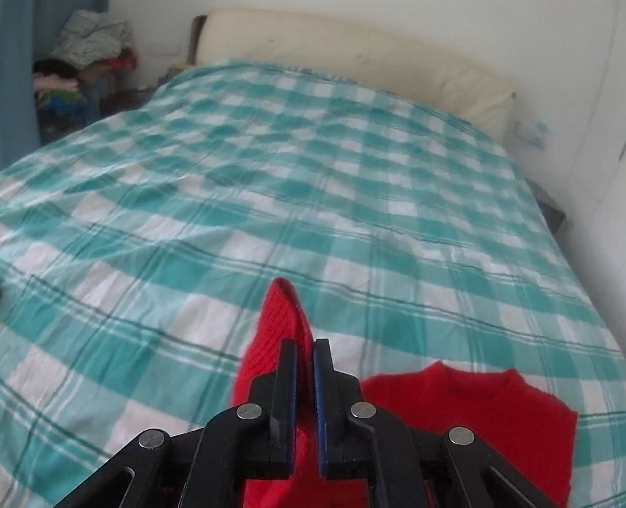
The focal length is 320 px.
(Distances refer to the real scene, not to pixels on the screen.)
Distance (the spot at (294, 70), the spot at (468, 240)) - 1.03 m
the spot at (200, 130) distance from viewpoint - 0.95 m
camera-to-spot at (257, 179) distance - 0.73 m
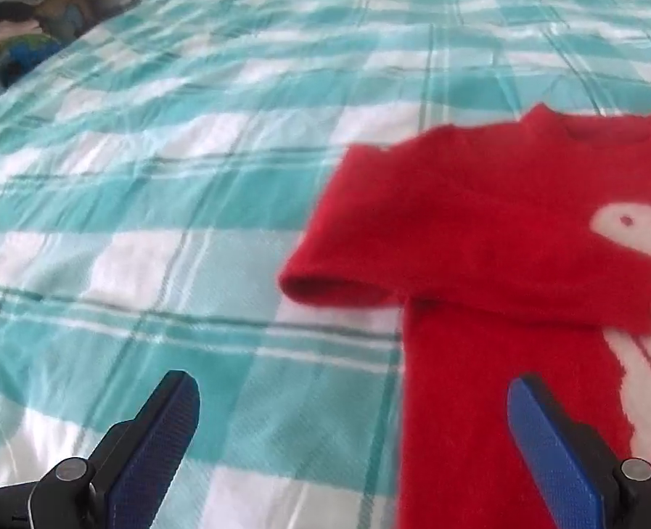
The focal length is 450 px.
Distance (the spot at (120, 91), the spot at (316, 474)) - 0.64 m
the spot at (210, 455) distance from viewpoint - 0.21 m
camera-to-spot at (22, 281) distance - 0.34 m
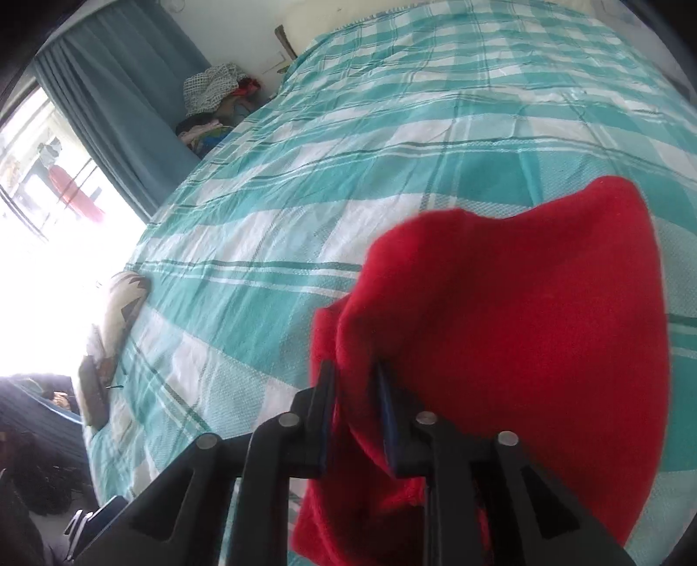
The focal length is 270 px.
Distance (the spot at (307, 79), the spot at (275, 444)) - 1.28 m
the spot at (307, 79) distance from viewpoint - 0.85 m
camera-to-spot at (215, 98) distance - 1.28 m
